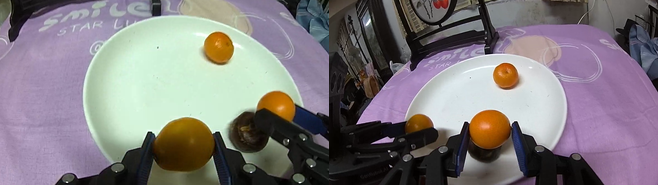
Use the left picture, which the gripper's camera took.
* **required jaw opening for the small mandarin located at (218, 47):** 0.04 meters.
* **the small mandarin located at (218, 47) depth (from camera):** 0.21 meters.
